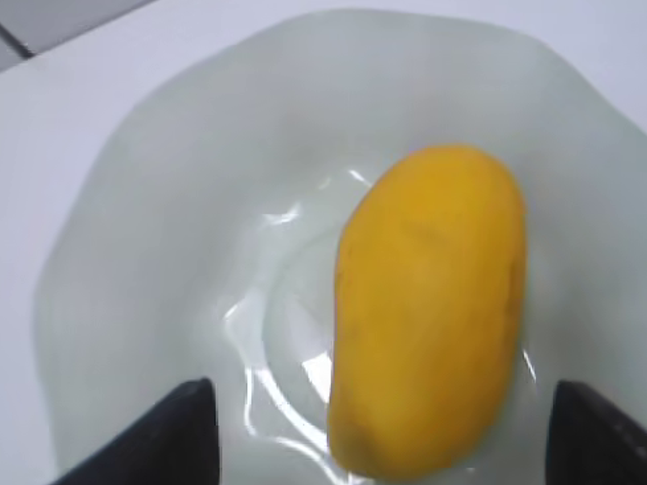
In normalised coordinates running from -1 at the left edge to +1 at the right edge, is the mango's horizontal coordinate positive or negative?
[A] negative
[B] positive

B

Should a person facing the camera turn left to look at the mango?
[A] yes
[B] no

A

